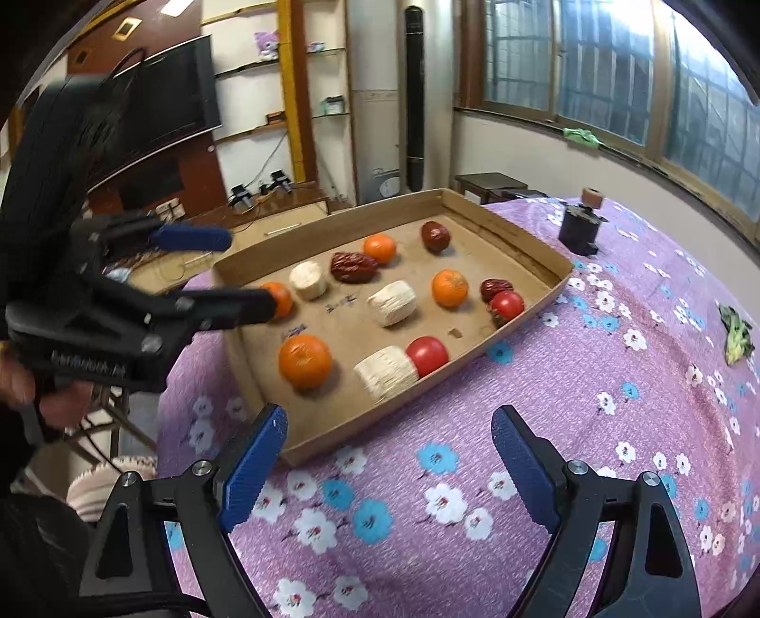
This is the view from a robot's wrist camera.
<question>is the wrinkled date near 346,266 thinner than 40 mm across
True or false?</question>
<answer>true</answer>
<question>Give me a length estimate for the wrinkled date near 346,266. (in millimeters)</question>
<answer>43 mm</answer>
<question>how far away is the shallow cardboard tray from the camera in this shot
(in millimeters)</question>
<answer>319 mm</answer>
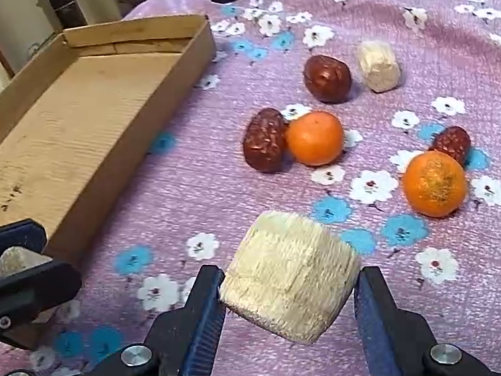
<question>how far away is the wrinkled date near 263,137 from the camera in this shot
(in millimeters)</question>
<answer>241 mm</answer>
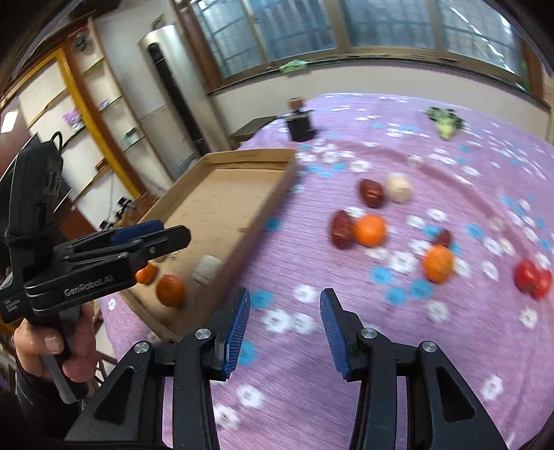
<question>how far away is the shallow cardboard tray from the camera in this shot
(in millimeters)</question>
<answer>326 mm</answer>
